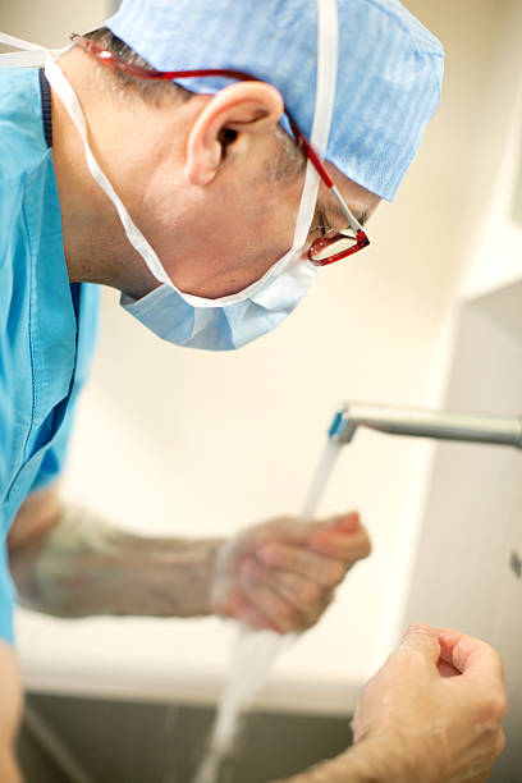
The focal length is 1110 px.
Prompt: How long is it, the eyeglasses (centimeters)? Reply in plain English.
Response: Probably 20.0 cm.

